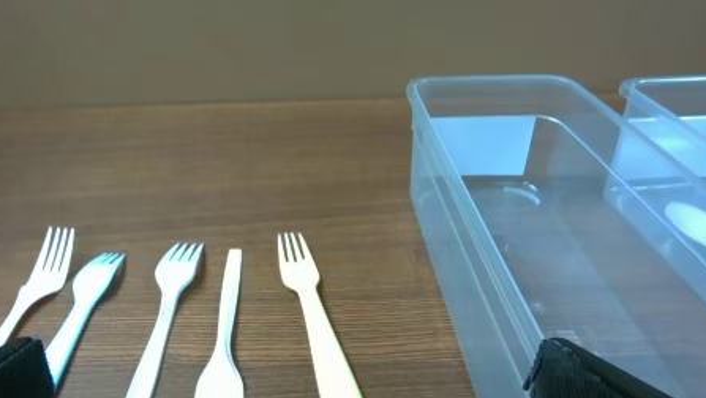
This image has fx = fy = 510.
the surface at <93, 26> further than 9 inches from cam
Yep
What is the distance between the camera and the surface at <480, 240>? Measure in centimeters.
23.5 centimeters
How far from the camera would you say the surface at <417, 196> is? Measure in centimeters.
41.8 centimeters
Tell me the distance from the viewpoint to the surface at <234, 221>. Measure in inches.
16.2 inches
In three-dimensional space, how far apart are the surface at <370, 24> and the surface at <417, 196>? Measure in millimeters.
256 millimeters
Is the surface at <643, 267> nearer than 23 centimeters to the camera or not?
Nope
